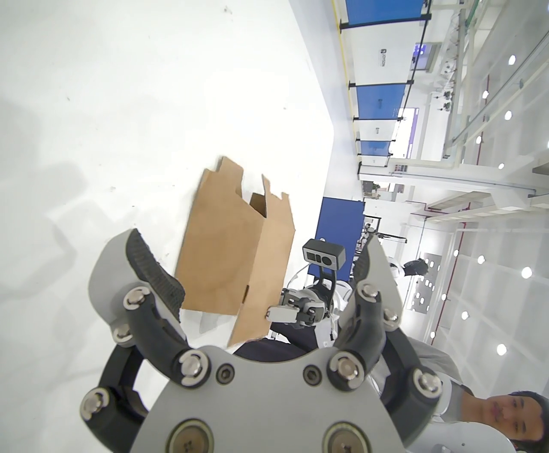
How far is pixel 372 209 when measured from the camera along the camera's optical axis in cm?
611.9

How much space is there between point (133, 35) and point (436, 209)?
742.0 centimetres

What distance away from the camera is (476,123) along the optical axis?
3944mm

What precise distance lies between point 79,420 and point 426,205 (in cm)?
729.9

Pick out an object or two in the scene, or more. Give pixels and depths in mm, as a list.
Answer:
- carton [233, 266]: 245 mm

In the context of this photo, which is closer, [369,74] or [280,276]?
[280,276]

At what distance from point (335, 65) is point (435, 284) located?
19.522ft

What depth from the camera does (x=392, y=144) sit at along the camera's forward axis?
5138 millimetres

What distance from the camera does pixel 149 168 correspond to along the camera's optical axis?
0.547ft

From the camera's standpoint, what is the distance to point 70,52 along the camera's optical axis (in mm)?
105

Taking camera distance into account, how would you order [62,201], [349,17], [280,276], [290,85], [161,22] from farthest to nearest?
[349,17] → [290,85] → [280,276] → [161,22] → [62,201]

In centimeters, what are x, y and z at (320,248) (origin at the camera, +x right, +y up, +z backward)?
(9.0, -2.9, -34.0)

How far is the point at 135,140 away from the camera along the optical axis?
0.497 feet

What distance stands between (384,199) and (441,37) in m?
3.92

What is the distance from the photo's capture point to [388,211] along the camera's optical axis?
599.1 cm

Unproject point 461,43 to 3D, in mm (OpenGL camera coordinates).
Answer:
(4239, 4060, -3856)

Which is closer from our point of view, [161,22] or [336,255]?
[161,22]

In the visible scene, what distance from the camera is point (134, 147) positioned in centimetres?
15.3
